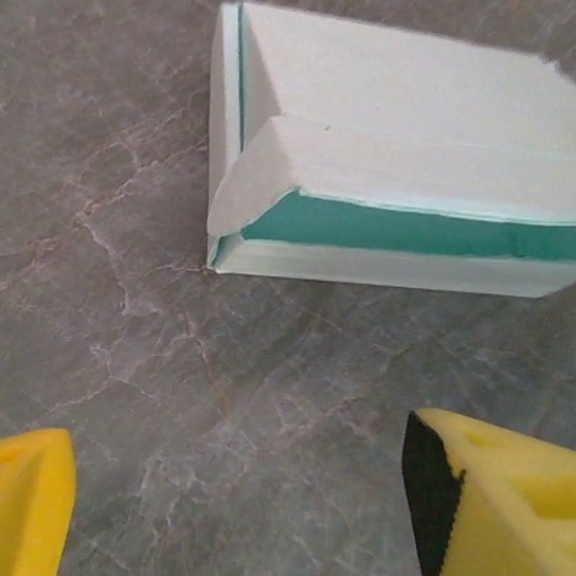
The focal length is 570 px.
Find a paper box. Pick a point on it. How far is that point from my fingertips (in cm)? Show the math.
Where the fingertips would meet: at (237, 441), depth ~ 9.4 cm
Paper box: at (386, 157), depth ~ 14.7 cm
Ahead = object depth - fingertip depth = 14.7 - 9.4 = 5.3 cm
Right of the fingertips ~ 3.9 cm
Down from the fingertips ~ -5.4 cm
Straight-line distance = sqrt(ahead**2 + right**2 + down**2) = sqrt(5.3**2 + 3.9**2 + (-5.4)**2) = 8.5 cm
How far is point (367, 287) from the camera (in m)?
0.234
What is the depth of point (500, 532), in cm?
6.1
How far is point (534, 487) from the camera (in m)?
0.070
